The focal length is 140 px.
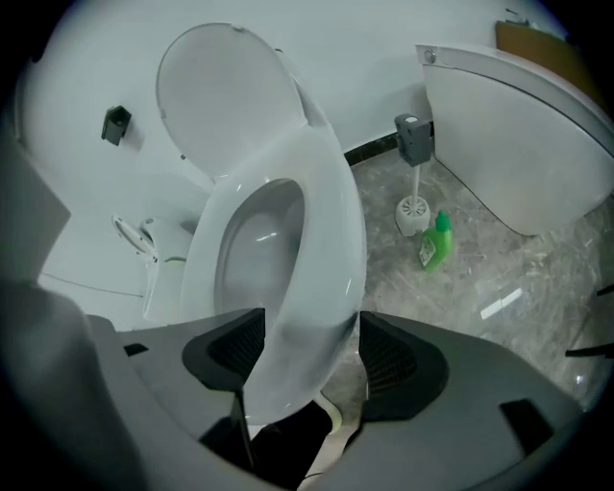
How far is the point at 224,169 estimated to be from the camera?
344mm

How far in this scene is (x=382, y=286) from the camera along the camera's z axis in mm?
431

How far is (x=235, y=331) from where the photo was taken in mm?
59

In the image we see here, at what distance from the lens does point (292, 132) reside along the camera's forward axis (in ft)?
0.86

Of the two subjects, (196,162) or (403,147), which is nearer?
(403,147)

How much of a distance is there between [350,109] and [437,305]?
81.2cm

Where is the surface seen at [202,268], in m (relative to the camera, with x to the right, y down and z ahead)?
(-0.196, 0.044, 0.238)

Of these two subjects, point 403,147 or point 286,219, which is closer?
point 403,147

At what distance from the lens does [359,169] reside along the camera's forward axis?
2.255 ft

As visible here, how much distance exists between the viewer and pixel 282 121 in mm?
266

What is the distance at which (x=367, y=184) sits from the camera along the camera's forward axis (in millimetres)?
624

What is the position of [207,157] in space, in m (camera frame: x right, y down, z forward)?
(-0.274, -0.240, 0.314)

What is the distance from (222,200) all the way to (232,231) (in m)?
0.08

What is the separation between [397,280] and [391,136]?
0.70 metres

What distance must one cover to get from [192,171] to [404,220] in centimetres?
105.5

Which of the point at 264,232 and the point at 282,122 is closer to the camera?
the point at 282,122

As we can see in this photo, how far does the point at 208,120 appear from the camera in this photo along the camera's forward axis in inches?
9.79
